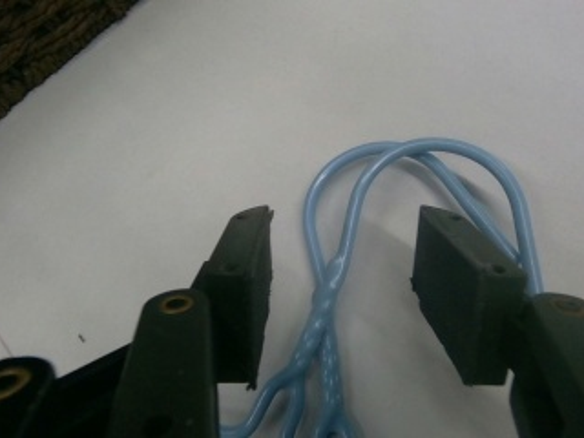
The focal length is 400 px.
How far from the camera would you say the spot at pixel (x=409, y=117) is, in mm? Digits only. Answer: 137
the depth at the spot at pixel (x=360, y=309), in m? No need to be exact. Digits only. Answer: 0.12
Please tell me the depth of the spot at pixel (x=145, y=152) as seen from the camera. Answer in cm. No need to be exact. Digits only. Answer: 15
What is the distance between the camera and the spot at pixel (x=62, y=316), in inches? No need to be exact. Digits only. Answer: 5
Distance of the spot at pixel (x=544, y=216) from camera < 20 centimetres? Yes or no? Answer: Yes
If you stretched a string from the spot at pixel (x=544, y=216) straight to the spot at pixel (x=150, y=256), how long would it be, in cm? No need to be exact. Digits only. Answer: 13
